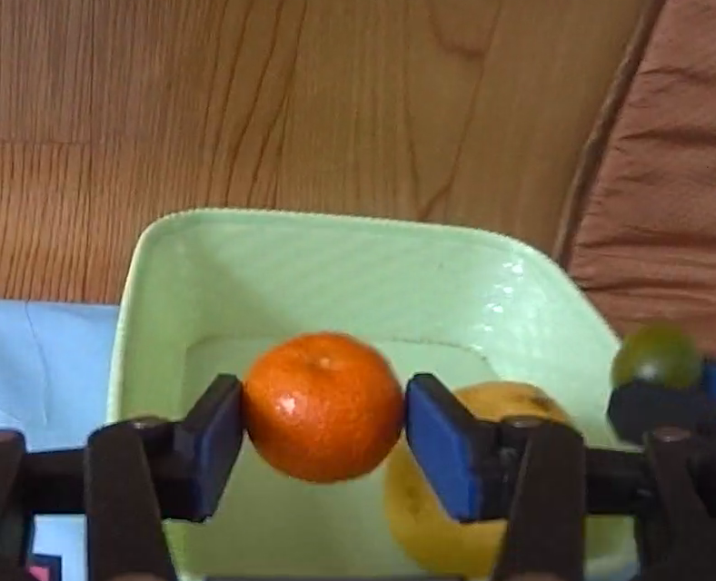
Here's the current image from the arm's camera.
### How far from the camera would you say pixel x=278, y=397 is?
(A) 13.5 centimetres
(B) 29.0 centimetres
A

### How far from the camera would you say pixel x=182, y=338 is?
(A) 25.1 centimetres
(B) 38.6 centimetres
A

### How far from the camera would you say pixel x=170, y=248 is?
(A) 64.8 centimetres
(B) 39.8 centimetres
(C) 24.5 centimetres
C

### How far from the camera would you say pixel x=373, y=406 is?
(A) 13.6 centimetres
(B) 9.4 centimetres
A

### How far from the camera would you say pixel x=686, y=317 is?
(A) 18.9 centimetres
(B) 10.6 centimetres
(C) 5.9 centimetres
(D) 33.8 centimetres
D

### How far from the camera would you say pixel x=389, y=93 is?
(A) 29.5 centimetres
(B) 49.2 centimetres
A

